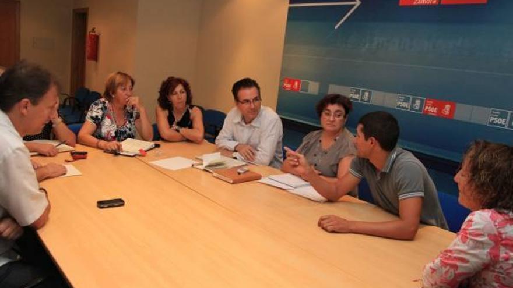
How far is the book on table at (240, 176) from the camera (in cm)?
247.9
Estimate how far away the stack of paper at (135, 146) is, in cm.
296.7
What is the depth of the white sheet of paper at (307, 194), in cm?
230.7
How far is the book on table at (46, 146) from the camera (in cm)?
277.1
